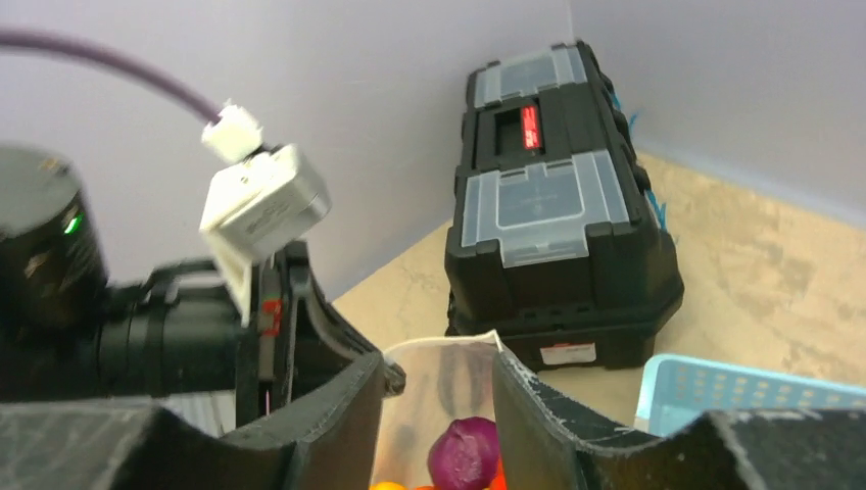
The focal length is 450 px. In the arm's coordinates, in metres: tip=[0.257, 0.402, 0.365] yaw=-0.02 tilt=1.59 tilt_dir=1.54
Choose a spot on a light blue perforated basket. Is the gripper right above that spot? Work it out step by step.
Light blue perforated basket: at (689, 385)
Where the gripper would land: below the picture
Error right in the picture ≈ 0.147 m
Error up in the picture ≈ 0.132 m
Picture right, in the arm's axes = (cos(yaw), sin(yaw)) = (cos(-0.02), sin(-0.02)) = (1.000, -0.020)
Picture up, in the arm's axes = (-sin(yaw), cos(yaw)) = (0.020, 1.000)
Move = error right × picture right + error up × picture up = 0.147 × (1.000, -0.020) + 0.132 × (0.020, 1.000) = (0.150, 0.129) m
New position = tip + move = (0.257, 0.402) + (0.150, 0.129) = (0.407, 0.531) m
Distance to move = √(0.150² + 0.129²) = 0.198 m
Lined up (within 0.02 m)? 0.198 ≥ 0.02, so no
